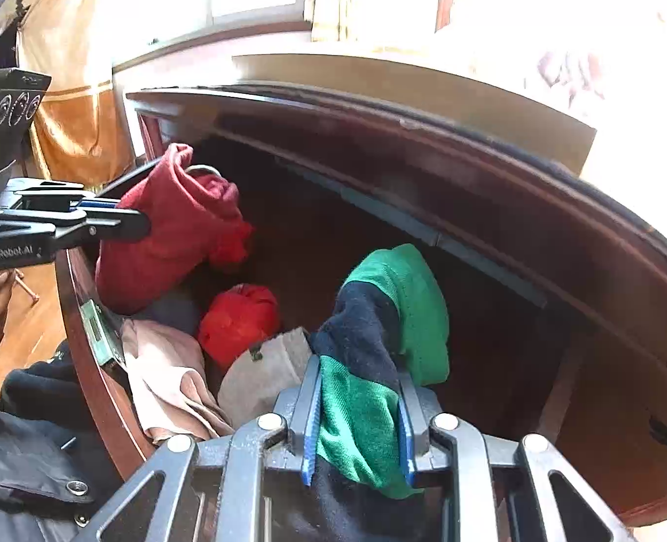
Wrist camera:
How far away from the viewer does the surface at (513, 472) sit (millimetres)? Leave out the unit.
57
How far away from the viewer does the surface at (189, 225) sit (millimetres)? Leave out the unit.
170
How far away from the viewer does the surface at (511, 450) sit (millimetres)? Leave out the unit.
63
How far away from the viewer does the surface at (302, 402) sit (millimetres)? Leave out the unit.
87
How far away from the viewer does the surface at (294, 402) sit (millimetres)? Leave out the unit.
89
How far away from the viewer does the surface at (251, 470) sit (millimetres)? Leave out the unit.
59
